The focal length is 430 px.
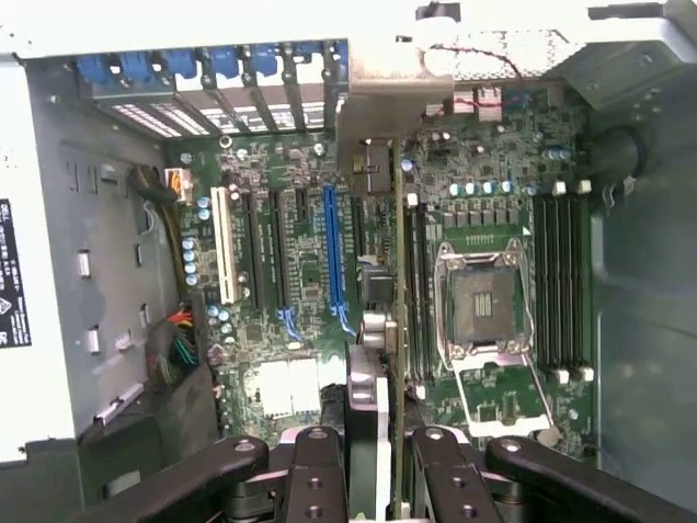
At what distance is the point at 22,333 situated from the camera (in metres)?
0.184

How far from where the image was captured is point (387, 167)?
0.128 meters

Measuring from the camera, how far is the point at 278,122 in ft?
0.966

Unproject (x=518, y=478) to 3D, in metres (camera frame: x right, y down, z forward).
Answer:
(0.037, 0.047, 0.093)

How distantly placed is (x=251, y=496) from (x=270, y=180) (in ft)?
0.861

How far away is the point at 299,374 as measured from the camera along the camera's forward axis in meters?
0.332

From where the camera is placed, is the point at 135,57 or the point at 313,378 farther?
the point at 313,378

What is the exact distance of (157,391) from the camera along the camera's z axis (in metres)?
0.249

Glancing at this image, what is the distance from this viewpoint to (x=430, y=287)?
13.26 inches

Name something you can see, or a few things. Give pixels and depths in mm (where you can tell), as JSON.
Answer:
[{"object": "CPU socket", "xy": [479, 307], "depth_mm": 341}, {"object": "gpu", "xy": [377, 317]}]

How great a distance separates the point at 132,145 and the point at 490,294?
0.276 m

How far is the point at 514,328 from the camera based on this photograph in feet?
1.121

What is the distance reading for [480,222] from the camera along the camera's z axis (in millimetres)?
335

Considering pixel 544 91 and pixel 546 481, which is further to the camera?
pixel 544 91

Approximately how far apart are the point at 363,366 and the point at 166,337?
18.5cm

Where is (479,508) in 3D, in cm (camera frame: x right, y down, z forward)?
(2.3, 4.3, 7.4)

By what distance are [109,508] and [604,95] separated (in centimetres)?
31.6

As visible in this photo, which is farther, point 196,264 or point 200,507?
point 196,264
